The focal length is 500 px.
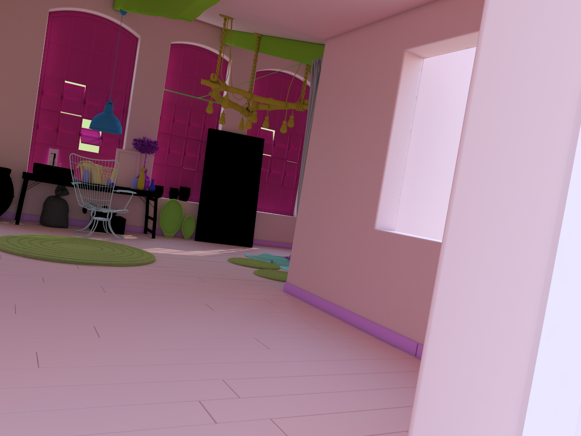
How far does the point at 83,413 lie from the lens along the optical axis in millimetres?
2210

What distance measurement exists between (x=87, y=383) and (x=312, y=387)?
1.25 metres

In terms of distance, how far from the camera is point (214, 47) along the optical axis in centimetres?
972

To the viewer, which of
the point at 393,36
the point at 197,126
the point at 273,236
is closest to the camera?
the point at 393,36

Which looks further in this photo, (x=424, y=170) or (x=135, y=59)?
(x=135, y=59)

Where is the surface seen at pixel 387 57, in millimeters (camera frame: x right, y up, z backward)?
(917, 1566, -4743)

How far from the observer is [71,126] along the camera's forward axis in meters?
8.86

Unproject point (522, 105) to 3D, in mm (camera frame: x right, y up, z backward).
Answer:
(405, 206, -877)

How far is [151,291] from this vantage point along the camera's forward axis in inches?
187

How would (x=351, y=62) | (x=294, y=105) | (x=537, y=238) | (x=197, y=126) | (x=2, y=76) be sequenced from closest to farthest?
(x=537, y=238) → (x=351, y=62) → (x=294, y=105) → (x=2, y=76) → (x=197, y=126)

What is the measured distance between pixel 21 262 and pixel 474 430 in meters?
5.22

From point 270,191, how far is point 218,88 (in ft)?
14.5

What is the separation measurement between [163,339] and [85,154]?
6.60 m

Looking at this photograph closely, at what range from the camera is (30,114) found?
834 cm

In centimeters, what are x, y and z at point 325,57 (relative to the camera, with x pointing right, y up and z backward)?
(40, 189, -571)

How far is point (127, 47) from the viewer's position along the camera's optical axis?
30.0 ft

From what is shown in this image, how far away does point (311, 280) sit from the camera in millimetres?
5434

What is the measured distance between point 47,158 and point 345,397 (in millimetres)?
7708

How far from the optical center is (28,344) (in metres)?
2.92

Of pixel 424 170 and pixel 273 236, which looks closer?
pixel 424 170

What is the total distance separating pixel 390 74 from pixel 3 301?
3.74 metres

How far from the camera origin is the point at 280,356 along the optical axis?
3431 mm

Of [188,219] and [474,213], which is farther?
[188,219]
